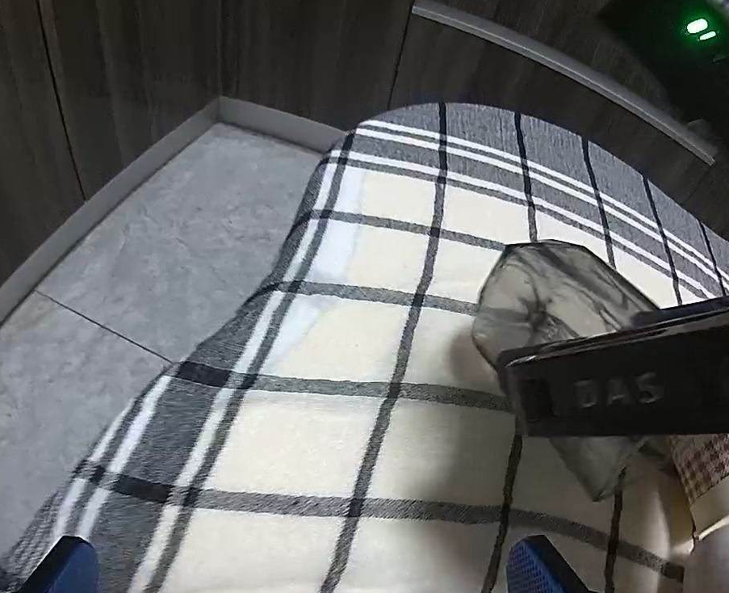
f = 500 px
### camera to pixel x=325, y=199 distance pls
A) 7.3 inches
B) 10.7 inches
B) 10.7 inches

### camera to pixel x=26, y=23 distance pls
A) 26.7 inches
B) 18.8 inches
B) 18.8 inches

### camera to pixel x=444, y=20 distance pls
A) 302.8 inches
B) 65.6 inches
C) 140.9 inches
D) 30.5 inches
D) 30.5 inches

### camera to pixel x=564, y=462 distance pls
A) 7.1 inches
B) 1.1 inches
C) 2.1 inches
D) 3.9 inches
A) 7.1 inches

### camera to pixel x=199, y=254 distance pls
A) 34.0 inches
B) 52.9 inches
A) 34.0 inches

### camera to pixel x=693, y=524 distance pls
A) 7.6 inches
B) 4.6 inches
A) 7.6 inches

